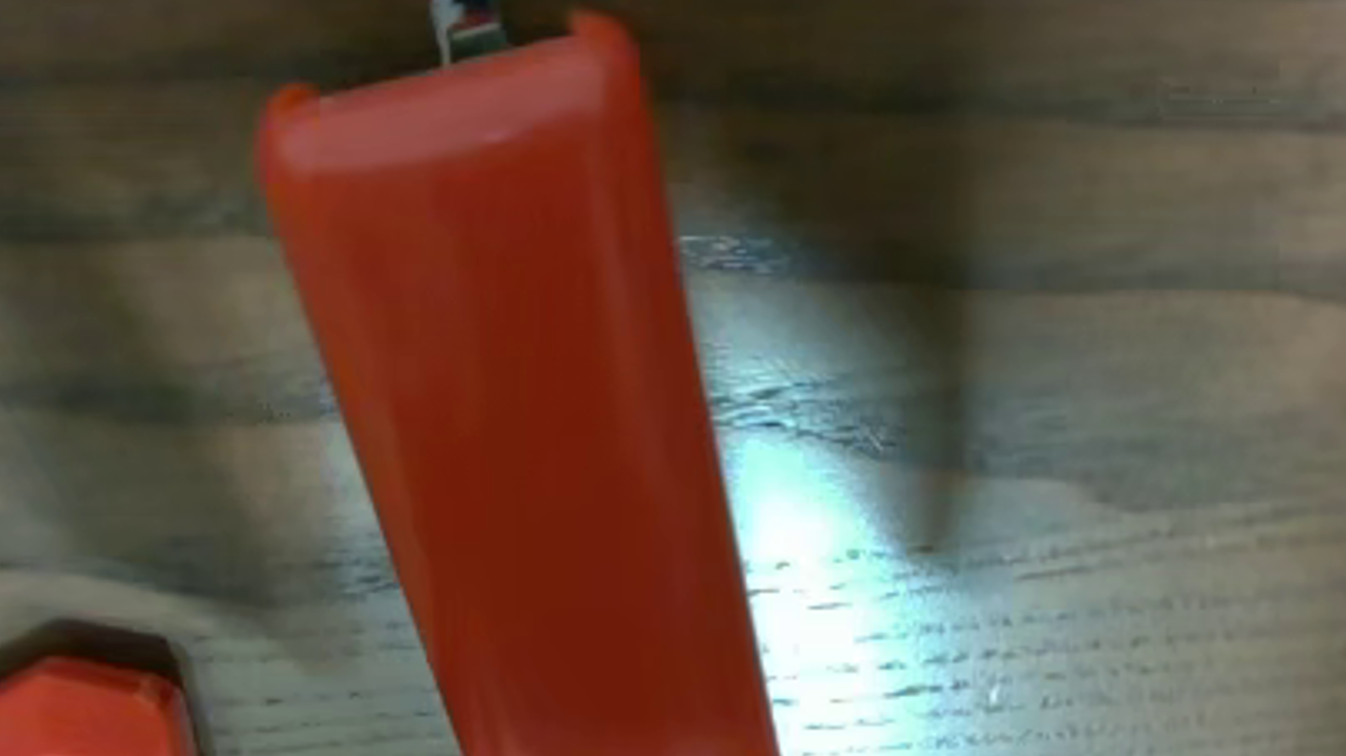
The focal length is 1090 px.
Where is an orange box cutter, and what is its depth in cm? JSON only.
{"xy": [464, 178], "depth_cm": 5.9}
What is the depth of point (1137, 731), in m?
0.12
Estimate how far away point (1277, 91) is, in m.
0.09
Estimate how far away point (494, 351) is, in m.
0.06
